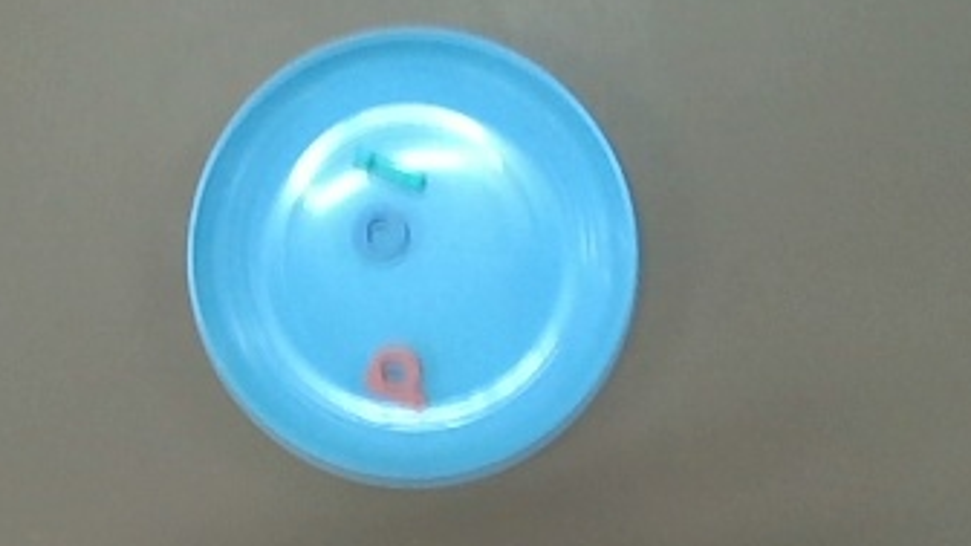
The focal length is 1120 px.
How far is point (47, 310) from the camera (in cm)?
53.5
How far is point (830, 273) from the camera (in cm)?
49.8
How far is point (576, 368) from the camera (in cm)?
49.3
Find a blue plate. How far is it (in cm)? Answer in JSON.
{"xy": [417, 244], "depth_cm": 50.4}
